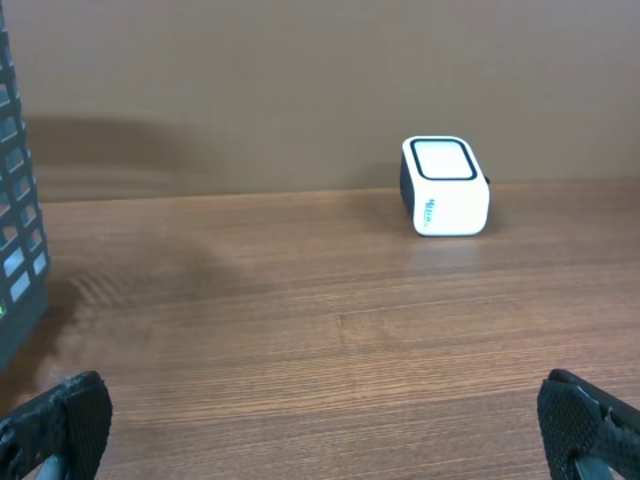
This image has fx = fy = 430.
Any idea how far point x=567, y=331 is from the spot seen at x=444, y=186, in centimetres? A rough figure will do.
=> 20 cm.
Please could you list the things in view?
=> White boxy device, grey lattice container, wooden surface, wall, gripper fingers.
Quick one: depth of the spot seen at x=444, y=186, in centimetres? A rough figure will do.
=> 50 cm.
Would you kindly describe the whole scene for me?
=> A brown wood-grain surface stretches back to a plain beige-grey wall. A small white box-shaped device with dark trim sits near the wall on the right, and part of a grey lattice-sided container shows at the left edge. Two dark gripper fingers reach in from the lower corners.
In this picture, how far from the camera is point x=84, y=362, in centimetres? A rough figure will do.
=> 34 cm.
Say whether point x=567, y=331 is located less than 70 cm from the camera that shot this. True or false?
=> True.
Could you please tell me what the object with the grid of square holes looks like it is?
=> It looks like part of a grey plastic basket or bin with a lattice side.
